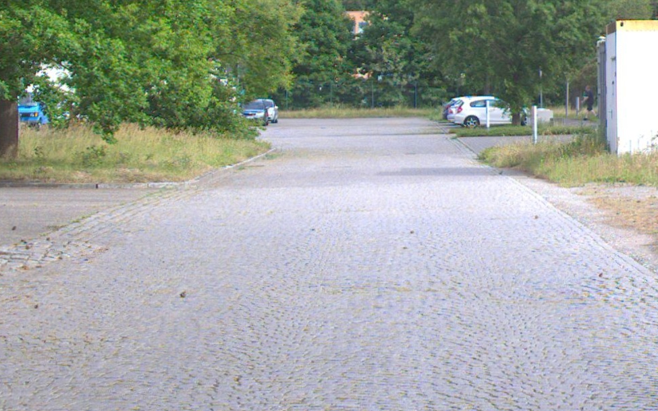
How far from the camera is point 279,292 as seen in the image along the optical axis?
18.1 meters

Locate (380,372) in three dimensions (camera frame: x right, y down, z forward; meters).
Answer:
(0.28, 0.90, 12.56)

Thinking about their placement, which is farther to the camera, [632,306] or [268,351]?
[632,306]

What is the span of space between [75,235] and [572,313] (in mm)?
11085

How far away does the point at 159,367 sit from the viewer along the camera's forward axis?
13039 millimetres

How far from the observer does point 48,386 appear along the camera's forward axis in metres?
12.4

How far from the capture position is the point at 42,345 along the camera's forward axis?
14514mm

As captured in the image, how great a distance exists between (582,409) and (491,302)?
5.82 meters

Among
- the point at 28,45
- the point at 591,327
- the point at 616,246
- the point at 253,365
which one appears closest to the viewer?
the point at 253,365

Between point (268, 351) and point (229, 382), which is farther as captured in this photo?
point (268, 351)

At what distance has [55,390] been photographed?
12.2m

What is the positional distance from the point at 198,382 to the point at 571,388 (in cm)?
198

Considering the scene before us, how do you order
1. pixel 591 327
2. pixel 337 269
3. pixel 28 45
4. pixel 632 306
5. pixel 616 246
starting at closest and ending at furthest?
pixel 591 327, pixel 632 306, pixel 337 269, pixel 616 246, pixel 28 45

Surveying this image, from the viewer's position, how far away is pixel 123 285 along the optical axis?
19.0 metres

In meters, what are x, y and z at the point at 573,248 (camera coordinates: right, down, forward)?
(2.42, 0.42, 22.77)

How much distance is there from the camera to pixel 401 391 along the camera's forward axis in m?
11.9

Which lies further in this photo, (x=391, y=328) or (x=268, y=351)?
(x=391, y=328)

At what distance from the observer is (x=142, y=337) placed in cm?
1477

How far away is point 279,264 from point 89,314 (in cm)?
467

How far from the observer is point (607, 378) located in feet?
40.6

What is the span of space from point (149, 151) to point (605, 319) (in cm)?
2990

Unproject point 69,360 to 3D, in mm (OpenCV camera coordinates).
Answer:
(-1518, 901, 13686)

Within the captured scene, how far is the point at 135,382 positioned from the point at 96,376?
36 cm
